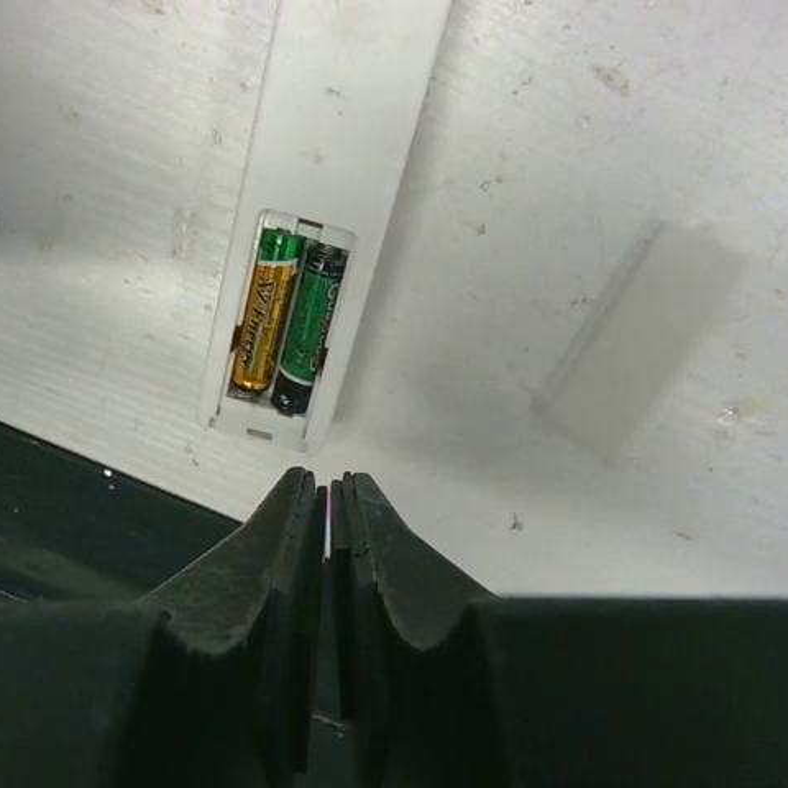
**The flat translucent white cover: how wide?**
About 3.0cm, judging by the image.

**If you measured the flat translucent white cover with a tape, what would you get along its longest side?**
It's 6.6cm long.

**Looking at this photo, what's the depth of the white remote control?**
About 15.8cm from the camera.

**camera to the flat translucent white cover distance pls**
Looks like 19.1cm.

